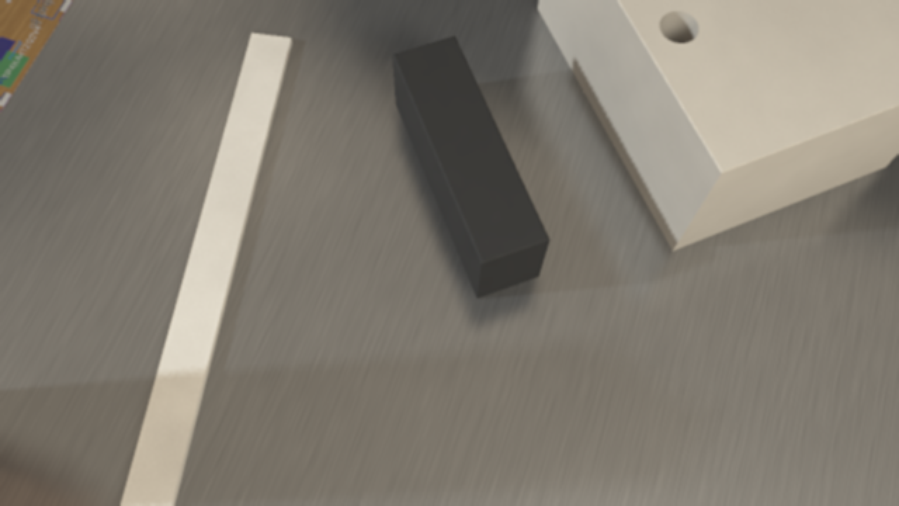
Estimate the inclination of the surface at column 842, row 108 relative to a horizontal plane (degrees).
Approx. 0 degrees
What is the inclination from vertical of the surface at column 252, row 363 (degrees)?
Approx. 90 degrees
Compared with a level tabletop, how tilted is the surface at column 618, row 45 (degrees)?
Approx. 90 degrees
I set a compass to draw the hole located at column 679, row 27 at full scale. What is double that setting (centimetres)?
Approx. 1.6 centimeters
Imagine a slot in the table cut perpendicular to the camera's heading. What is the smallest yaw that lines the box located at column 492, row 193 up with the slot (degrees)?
Approx. 69 degrees
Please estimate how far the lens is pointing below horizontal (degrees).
Approx. 67 degrees
